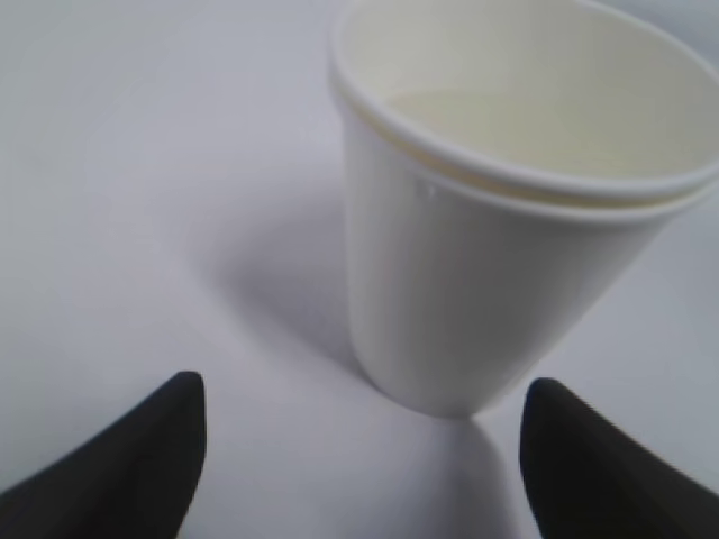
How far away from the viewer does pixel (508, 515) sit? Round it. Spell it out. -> twelve centimetres
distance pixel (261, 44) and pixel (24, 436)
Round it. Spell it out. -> twenty centimetres
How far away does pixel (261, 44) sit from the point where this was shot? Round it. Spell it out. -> twenty-seven centimetres
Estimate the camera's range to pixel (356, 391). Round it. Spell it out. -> fourteen centimetres
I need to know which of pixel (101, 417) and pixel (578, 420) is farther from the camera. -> pixel (101, 417)
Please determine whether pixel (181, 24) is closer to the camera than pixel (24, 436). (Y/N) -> N
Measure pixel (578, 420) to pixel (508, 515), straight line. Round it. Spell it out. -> four centimetres
